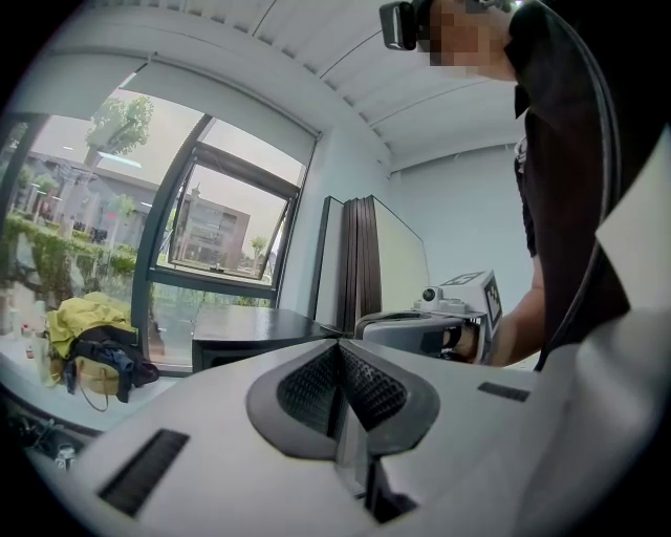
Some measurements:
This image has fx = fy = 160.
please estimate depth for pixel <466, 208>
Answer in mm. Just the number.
1192

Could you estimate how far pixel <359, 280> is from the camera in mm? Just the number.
853

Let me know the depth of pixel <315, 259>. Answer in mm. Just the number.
1005

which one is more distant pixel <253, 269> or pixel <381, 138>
pixel <381, 138>

